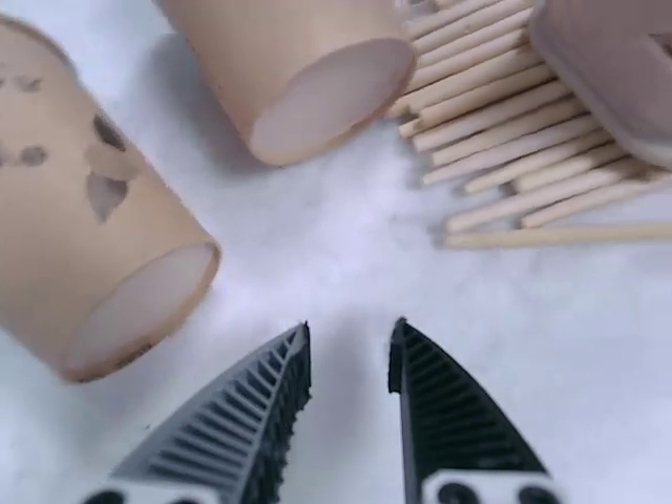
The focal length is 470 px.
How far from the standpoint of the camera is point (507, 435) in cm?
8.7

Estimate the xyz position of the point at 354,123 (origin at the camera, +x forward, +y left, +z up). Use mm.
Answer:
(148, -5, 41)

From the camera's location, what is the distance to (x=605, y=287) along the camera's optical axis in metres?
0.133

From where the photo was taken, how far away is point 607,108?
0.127 meters

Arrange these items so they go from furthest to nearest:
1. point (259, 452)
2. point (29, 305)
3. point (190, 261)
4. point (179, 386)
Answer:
point (179, 386)
point (190, 261)
point (29, 305)
point (259, 452)

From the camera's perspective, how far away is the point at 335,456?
0.138 metres

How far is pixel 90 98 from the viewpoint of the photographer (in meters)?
0.136

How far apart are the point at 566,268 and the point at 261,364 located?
0.090 m

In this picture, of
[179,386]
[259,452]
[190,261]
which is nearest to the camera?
[259,452]

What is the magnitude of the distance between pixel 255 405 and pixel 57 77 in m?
0.102

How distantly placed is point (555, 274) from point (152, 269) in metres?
0.110

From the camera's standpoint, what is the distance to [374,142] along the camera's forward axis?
6.18 inches

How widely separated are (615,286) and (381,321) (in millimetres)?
66

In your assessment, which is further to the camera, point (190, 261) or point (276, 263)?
point (276, 263)

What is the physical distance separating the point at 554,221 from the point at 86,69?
0.600ft

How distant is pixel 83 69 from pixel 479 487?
20.2cm

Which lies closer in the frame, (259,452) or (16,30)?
(259,452)

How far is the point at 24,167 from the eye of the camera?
0.111m

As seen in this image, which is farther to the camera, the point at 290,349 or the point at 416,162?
the point at 416,162

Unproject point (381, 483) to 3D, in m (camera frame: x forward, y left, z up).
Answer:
(0.134, -0.013, -0.065)

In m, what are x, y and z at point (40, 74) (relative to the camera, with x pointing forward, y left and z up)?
(0.124, 0.077, 0.047)

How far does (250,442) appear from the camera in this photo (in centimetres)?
8.8

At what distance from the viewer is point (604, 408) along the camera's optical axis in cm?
12.6
